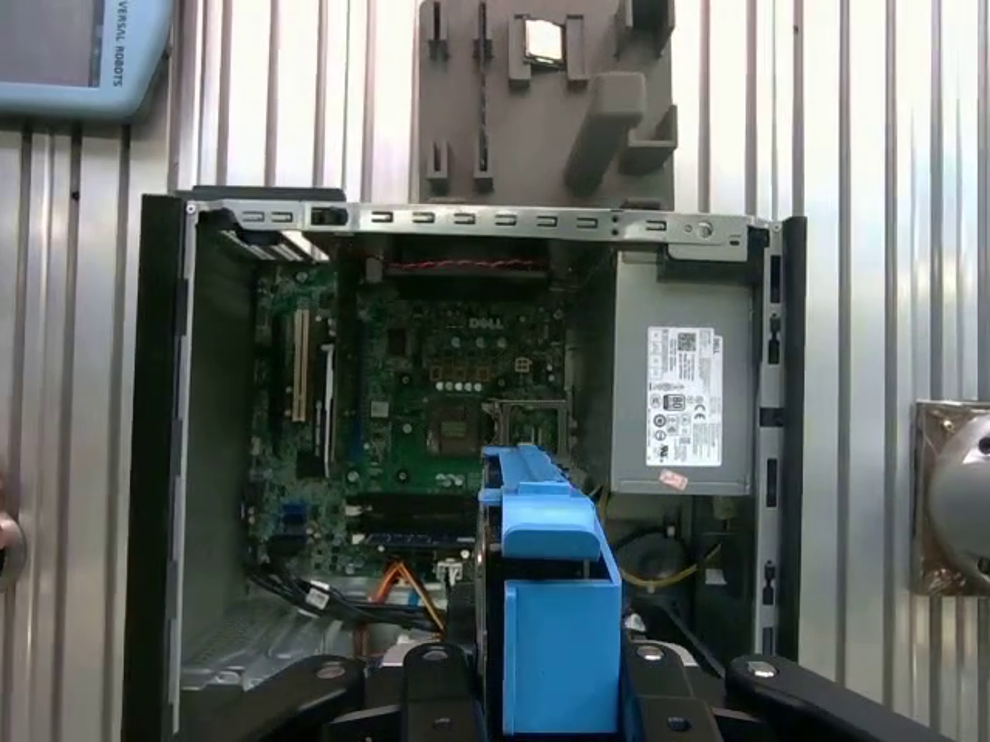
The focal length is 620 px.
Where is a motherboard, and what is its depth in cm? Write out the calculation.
Pixel: (387, 385)
Edges: (254, 415), (569, 432)
Size in pixels = sqrt((569 - 254)**2 + (432 - 415)**2) = 315 px
Actual size ~ 24.4 cm
Distance from the camera = focal length * actual size / size in pixels = 620 * 24.4 / 315 = 48.0 cm
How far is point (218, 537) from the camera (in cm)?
41.8
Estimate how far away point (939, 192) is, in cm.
51.4
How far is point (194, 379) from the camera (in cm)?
36.1
